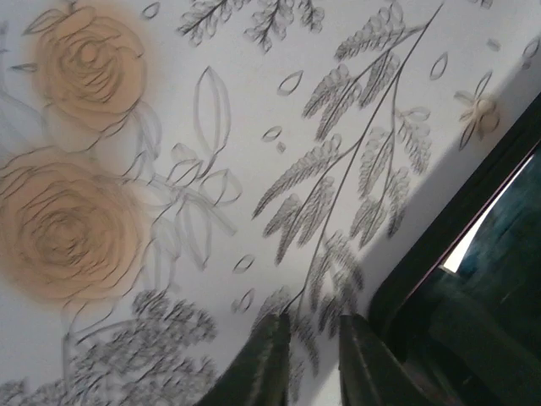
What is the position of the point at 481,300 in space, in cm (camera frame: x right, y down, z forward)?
(5.6, 2.6, 9.2)

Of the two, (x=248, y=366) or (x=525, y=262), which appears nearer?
(x=248, y=366)

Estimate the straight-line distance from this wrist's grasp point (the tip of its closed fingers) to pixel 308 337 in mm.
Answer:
6

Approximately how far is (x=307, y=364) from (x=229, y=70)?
0.080m

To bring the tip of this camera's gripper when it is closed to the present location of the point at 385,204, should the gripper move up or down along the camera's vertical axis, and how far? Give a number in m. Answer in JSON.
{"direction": "up", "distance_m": 0.034}

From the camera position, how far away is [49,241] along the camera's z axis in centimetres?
10.0

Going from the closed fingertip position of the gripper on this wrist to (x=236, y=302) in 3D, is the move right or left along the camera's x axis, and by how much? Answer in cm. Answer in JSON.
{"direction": "left", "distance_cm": 2.0}

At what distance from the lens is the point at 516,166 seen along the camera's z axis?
8.5 cm

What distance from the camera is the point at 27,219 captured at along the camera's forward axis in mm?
100

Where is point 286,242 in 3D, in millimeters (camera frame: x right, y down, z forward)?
(4, 10, 96)

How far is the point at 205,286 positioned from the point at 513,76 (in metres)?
0.096

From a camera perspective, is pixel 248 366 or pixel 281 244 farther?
pixel 281 244

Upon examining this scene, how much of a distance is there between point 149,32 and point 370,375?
0.089 m

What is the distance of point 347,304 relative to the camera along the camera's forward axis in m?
0.098

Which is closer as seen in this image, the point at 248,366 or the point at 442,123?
the point at 248,366

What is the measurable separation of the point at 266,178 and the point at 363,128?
2.8 cm

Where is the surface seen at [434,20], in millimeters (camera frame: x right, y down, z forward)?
(40, -45, 85)

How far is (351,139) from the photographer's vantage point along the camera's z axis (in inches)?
3.59

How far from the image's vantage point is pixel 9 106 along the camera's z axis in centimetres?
9.5

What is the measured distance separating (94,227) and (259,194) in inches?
1.72

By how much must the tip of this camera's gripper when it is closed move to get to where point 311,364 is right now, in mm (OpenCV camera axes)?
(0, 11, 6)

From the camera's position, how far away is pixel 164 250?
9.9 cm

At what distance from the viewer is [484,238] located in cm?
8.8

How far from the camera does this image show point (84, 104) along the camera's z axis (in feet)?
0.309

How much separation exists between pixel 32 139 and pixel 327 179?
0.244 ft
